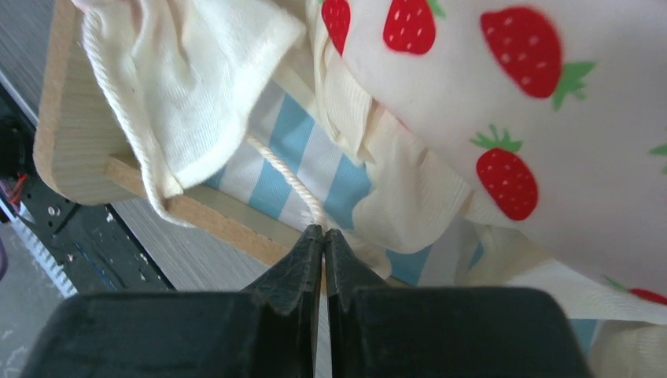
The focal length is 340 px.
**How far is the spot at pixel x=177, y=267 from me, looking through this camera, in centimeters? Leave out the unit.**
32.9

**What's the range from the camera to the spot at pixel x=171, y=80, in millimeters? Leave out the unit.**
145

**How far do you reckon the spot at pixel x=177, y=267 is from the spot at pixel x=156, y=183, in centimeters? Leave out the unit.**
20.2

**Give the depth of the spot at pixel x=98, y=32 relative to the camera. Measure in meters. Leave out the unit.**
0.128

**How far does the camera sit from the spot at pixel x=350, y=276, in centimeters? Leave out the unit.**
8.9

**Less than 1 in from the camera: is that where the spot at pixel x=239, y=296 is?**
no

